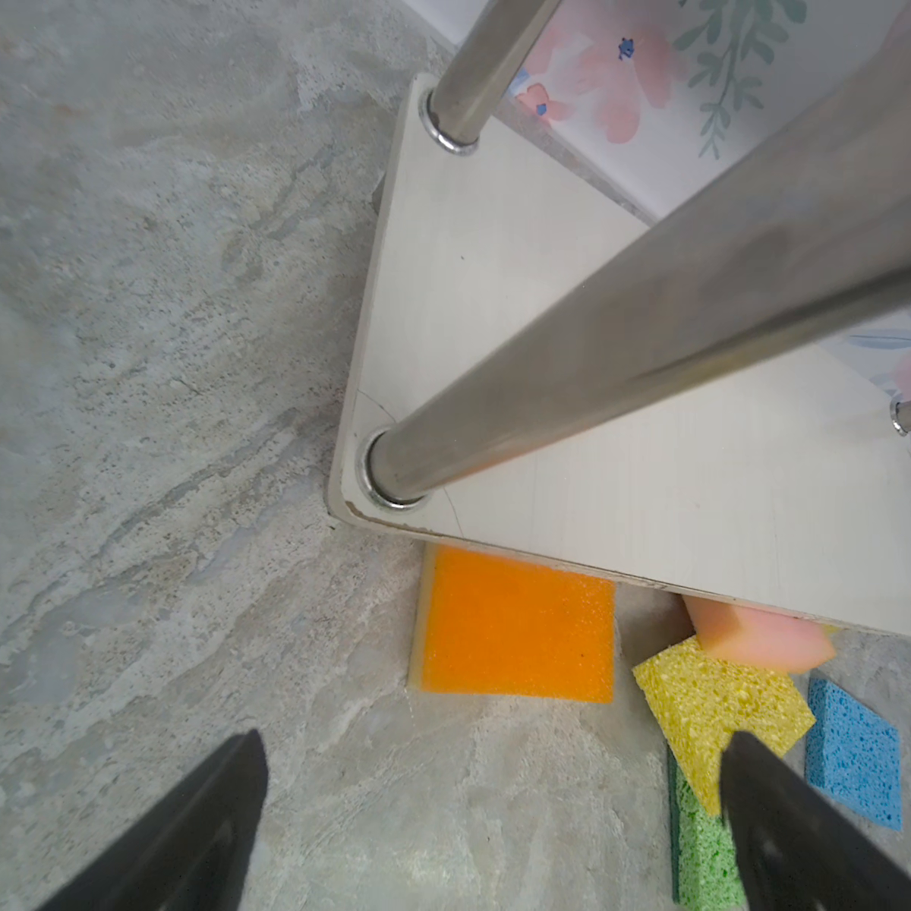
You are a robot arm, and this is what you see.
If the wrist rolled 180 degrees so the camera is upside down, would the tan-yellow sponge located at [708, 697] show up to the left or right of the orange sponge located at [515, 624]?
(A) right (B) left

B

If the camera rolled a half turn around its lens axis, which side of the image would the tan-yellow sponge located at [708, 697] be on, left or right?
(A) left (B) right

A

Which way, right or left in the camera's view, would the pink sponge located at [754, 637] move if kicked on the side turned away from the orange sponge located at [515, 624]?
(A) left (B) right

A

